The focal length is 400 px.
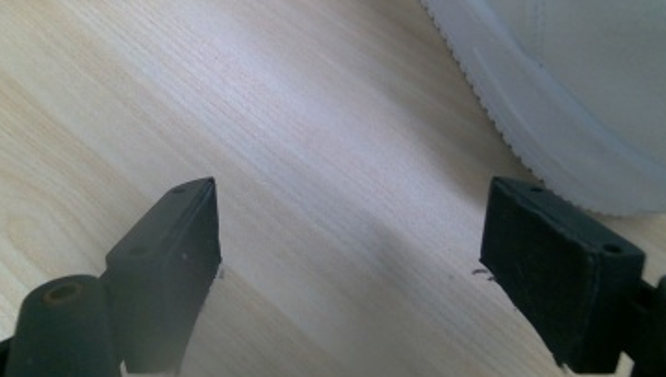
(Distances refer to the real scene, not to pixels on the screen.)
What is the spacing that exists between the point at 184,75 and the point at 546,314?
134 mm

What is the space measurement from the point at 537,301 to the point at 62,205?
143 millimetres

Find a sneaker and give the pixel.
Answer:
(574, 67)

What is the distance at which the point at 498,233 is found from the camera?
0.314 feet

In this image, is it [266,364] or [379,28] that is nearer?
[266,364]

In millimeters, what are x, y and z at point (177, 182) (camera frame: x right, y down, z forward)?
(-54, -2, 138)

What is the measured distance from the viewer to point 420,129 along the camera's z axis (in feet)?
0.496

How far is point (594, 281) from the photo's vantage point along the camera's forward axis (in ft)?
0.226

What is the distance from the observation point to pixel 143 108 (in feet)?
0.466

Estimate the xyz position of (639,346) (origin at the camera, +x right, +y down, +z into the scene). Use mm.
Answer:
(50, 26, 69)

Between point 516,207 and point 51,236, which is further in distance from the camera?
point 51,236

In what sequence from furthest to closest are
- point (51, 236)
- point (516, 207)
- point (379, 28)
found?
1. point (379, 28)
2. point (51, 236)
3. point (516, 207)

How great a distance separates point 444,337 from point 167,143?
116 mm

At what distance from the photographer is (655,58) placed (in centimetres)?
9.2

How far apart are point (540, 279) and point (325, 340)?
7.5 centimetres

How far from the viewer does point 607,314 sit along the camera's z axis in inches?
2.77

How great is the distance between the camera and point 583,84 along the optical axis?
11.1 centimetres

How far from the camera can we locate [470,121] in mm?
154
